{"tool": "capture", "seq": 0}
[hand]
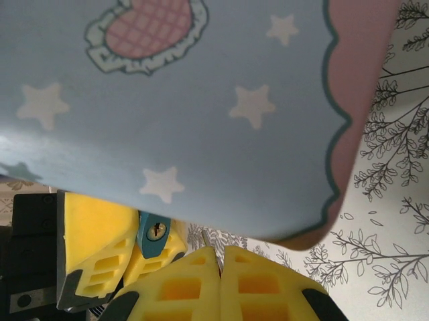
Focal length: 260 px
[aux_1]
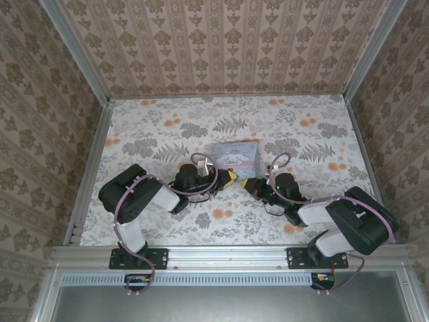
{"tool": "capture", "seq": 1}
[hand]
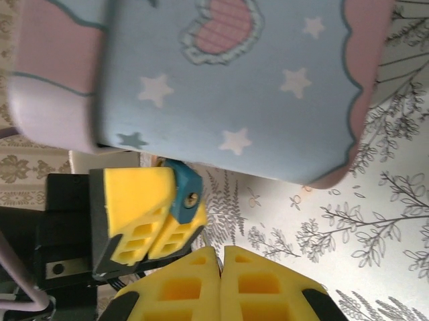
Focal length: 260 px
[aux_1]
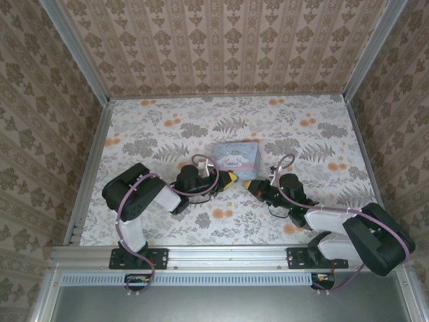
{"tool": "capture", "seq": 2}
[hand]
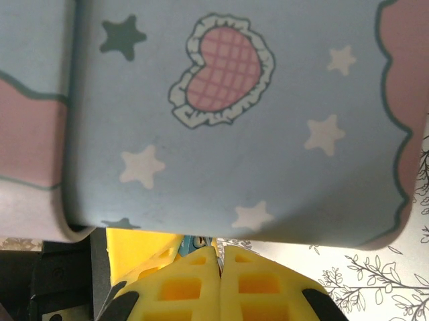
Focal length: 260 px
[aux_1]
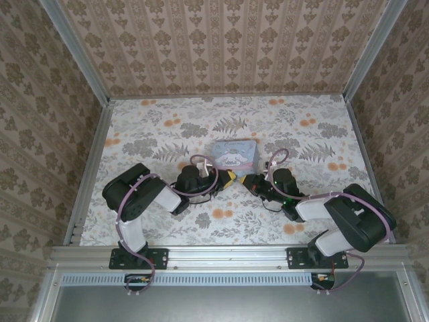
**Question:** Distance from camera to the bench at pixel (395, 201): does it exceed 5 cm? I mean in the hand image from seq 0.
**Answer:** Yep

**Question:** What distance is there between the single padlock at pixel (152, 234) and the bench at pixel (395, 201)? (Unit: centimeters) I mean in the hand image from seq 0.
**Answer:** It's about 10.0 cm.

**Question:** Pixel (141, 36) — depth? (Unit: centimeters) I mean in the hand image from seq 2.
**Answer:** The camera is 4.6 cm from pixel (141, 36).

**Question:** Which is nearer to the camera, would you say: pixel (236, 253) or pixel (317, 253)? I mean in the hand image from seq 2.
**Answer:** Pixel (236, 253), I think.

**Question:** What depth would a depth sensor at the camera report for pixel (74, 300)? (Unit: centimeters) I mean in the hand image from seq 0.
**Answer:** Its depth is about 12.1 cm.

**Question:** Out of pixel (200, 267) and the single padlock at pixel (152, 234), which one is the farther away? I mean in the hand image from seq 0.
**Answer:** the single padlock at pixel (152, 234)

